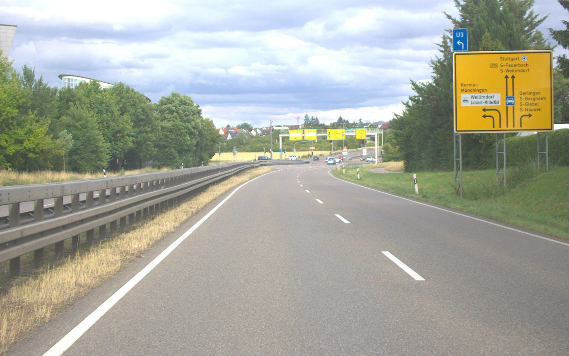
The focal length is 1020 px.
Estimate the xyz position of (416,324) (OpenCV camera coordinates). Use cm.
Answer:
(126, 139, 951)

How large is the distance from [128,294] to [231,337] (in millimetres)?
3042

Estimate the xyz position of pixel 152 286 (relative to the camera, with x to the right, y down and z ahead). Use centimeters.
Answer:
(-156, 134, 1223)

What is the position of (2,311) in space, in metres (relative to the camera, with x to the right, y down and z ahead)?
(-2.71, 1.32, 9.81)

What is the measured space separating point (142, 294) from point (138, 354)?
3.50 m

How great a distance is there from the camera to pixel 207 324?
9465 mm

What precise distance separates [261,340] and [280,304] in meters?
2.15

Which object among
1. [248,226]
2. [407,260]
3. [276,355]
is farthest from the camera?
[248,226]

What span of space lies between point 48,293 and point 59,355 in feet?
10.1

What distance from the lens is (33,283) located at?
1195 cm

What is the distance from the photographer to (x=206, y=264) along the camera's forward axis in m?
14.7

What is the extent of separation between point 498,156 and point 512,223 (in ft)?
157

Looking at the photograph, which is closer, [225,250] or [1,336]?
[1,336]

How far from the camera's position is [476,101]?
4114cm

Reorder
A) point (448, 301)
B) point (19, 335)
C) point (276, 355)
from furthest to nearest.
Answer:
point (448, 301) > point (19, 335) > point (276, 355)

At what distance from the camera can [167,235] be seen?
1928 cm

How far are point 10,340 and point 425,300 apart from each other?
4.72 metres

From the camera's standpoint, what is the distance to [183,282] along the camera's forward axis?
12.6 m

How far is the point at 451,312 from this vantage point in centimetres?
1021

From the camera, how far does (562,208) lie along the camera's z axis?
3190 cm

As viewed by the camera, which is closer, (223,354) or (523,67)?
(223,354)

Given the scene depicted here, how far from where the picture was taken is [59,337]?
866 centimetres
